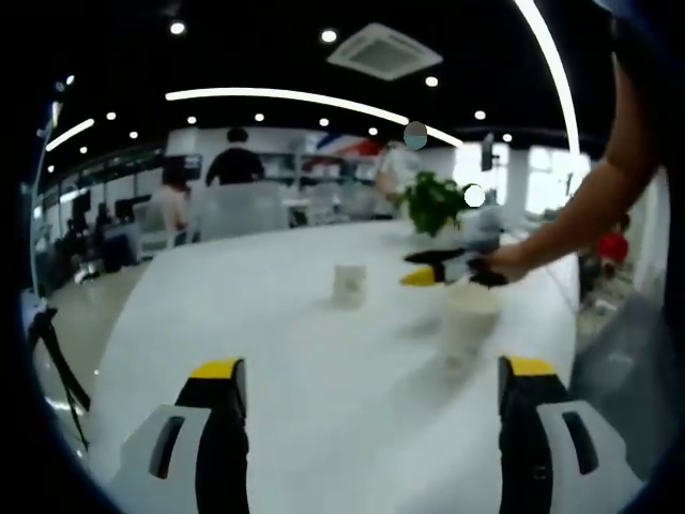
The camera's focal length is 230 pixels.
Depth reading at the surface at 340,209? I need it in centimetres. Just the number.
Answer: 312.5
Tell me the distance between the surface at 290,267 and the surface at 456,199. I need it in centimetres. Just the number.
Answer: 59.6
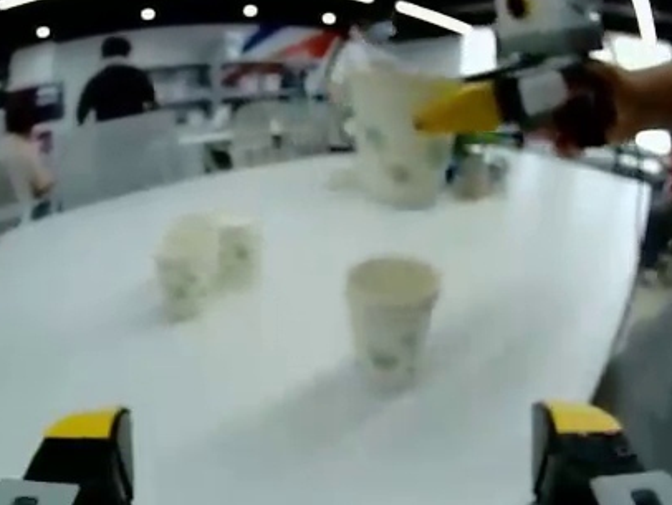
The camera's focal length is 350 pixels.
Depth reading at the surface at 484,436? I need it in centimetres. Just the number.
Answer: 22.2
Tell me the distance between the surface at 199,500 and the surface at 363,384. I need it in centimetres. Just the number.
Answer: 16.3
